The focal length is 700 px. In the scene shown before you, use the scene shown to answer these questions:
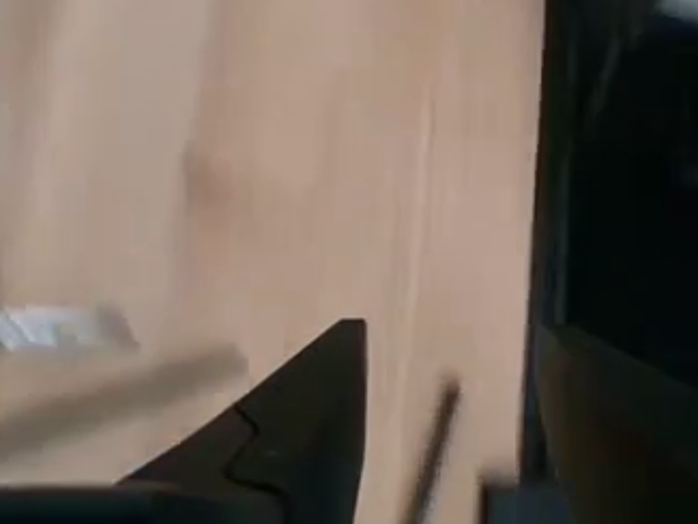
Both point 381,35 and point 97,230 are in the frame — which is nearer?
point 97,230

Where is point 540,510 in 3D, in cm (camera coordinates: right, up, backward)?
(7.7, -9.9, -27.8)

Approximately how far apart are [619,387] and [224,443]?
44 millimetres

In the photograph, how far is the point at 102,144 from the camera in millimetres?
218

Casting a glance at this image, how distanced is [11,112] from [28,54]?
0.061ft

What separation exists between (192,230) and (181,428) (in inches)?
2.47

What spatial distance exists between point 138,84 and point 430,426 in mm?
161

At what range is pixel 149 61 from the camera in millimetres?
227

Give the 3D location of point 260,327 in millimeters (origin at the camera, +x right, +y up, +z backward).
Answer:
(-29, -22, -238)

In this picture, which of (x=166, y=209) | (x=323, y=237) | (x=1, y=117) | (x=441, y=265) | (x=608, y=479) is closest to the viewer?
(x=608, y=479)

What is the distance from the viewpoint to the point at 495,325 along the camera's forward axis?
28.6 cm

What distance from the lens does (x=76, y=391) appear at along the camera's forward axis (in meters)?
0.211

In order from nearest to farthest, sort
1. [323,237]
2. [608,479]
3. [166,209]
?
[608,479], [166,209], [323,237]

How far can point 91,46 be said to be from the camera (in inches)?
8.61

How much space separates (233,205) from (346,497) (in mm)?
161

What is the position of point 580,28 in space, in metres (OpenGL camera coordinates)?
(0.105, 0.106, -0.305)

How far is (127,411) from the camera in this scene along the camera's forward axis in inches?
8.54

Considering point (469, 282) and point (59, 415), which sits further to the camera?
point (469, 282)

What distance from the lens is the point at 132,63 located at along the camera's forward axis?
0.736ft

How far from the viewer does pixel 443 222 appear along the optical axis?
0.277 m

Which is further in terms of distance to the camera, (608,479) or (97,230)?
(97,230)

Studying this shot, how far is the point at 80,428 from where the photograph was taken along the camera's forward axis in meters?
0.211

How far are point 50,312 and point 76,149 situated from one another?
0.162 ft
